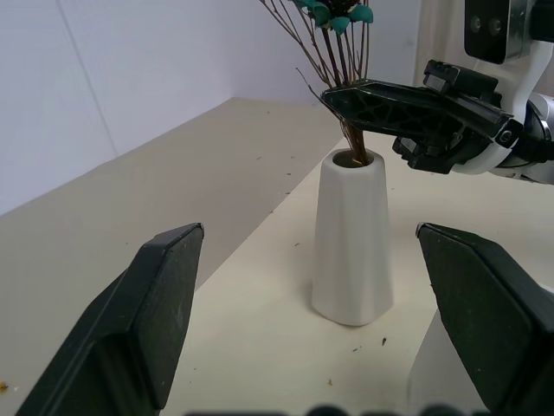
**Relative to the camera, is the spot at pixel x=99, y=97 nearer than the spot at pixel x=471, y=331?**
No.

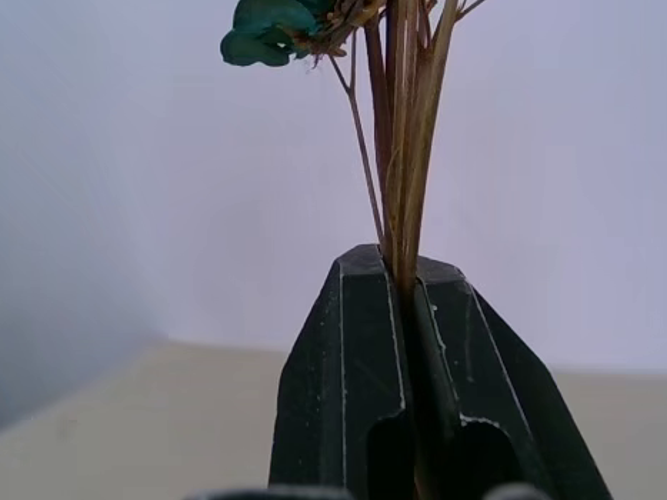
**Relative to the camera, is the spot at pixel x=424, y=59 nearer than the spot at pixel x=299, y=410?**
No.

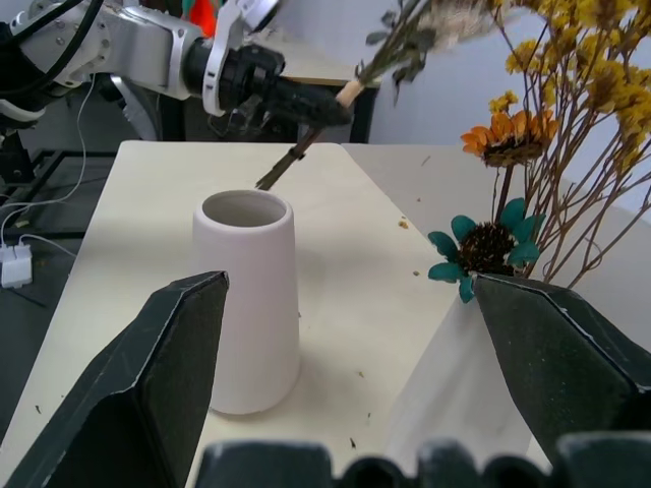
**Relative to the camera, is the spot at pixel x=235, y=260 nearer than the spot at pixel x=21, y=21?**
Yes.

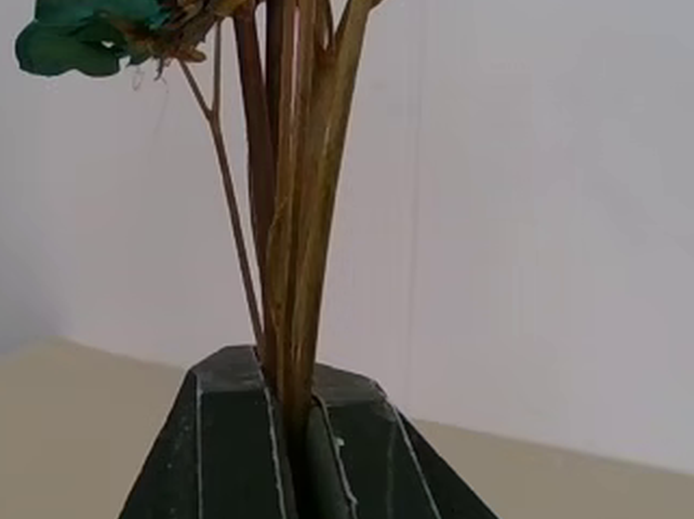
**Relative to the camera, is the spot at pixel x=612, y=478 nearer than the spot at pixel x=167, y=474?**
No.

